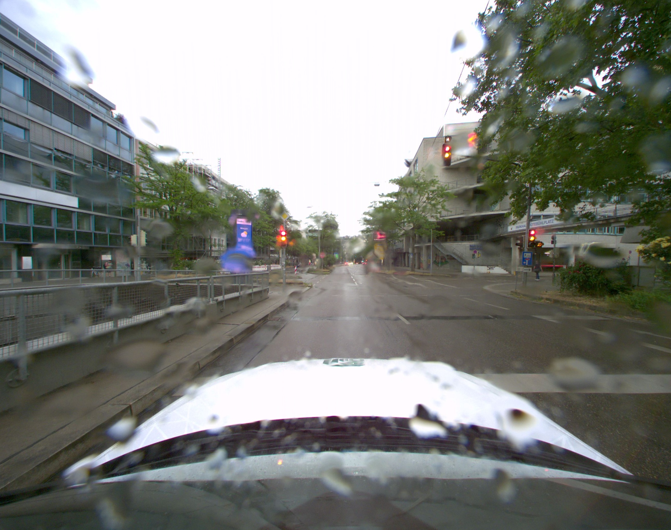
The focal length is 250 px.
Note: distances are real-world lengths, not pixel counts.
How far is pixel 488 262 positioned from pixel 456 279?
1720 centimetres

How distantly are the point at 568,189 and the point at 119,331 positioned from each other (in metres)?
18.9

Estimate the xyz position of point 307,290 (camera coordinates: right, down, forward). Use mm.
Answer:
(-1947, 1575, 14788)

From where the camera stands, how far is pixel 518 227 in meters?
28.4

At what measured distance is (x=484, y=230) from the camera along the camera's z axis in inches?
1690

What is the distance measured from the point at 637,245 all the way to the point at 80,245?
116ft

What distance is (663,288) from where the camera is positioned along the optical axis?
7.15 metres

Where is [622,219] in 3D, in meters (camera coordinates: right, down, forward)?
(19.07, -2.93, 16.95)

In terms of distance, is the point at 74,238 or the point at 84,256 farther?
the point at 84,256

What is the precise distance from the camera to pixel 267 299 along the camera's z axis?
32.5 feet

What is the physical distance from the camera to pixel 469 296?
11851 millimetres

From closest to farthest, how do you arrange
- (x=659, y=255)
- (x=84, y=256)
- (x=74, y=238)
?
(x=659, y=255) → (x=74, y=238) → (x=84, y=256)

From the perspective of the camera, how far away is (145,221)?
30.4m

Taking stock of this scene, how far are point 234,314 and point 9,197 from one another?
23463 millimetres

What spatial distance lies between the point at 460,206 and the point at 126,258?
46.5 metres

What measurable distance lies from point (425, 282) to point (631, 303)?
14.3 metres

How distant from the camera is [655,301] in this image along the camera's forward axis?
6790 mm

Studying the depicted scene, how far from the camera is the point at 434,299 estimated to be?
11.1 m

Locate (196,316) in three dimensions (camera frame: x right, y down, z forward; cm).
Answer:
(-315, 115, 549)

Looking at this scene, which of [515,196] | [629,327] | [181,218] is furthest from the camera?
[181,218]

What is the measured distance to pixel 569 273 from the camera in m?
10.3

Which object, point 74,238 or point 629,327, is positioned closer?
point 629,327

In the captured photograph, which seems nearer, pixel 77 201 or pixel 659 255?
pixel 659 255
